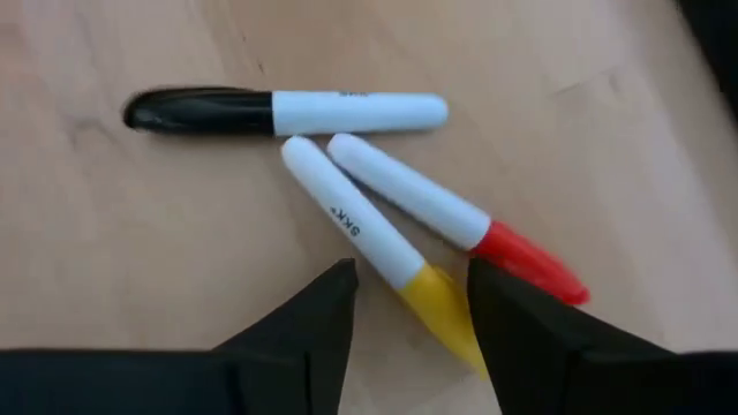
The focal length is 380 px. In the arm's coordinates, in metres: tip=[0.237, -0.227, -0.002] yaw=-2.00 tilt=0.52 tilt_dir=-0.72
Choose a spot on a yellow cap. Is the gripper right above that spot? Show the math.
Yellow cap: at (443, 309)
Going straight down, the gripper lands at: (407, 273)
Gap right in the image ≈ 0.008 m
Gap up in the image ≈ -0.010 m
Image right, in the arm's axes = (cos(yaw), sin(yaw)) = (cos(-2.00), sin(-2.00)) = (-0.416, -0.909)
Image up, in the arm's axes = (-sin(yaw), cos(yaw)) = (0.909, -0.416)
Move = gap right * image right + gap up * image up = 0.008 * (-0.416, -0.909) + (-0.010) * (0.909, -0.416) = (-0.012, -0.003) m
New position = tip + move = (0.237, -0.227) + (-0.012, -0.003) = (0.225, -0.230) m
Length of the move = sqrt((-0.012)^2 + (-0.003)^2) = 0.012 m
Lined up (within 0.02 m)? 0.012 < 0.02, so yes
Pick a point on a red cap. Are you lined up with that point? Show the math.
Red cap: at (526, 261)
Going straight down, the gripper lands at: (407, 273)
Gap right in the image ≈ 0.032 m
Gap up in the image ≈ 0.004 m
Image right, in the arm's axes = (cos(yaw), sin(yaw)) = (cos(-2.00), sin(-2.00)) = (-0.416, -0.909)
Image up, in the arm's axes = (-sin(yaw), cos(yaw)) = (0.909, -0.416)
Move = gap right * image right + gap up * image up = 0.032 * (-0.416, -0.909) + 0.004 * (0.909, -0.416) = (-0.010, -0.031) m
New position = tip + move = (0.237, -0.227) + (-0.010, -0.031) = (0.227, -0.258) m
Length of the move = sqrt((-0.010)^2 + (-0.031)^2) = 0.033 m
Lined up (within 0.02 m)? 0.033 >= 0.02, so no
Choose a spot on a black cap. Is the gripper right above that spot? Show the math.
Black cap: at (202, 112)
Going straight down, the gripper lands at: (407, 273)
Gap right in the image ≈ -0.057 m
Gap up in the image ≈ 0.041 m
Image right, in the arm's axes = (cos(yaw), sin(yaw)) = (cos(-2.00), sin(-2.00)) = (-0.416, -0.909)
Image up, in the arm's axes = (-sin(yaw), cos(yaw)) = (0.909, -0.416)
Move = gap right * image right + gap up * image up = -0.057 * (-0.416, -0.909) + 0.041 * (0.909, -0.416) = (0.061, 0.035) m
New position = tip + move = (0.237, -0.227) + (0.061, 0.035) = (0.298, -0.192) m
Length of the move = sqrt(0.061^2 + 0.035^2) = 0.070 m
Lined up (within 0.02 m)? 0.070 >= 0.02, so no
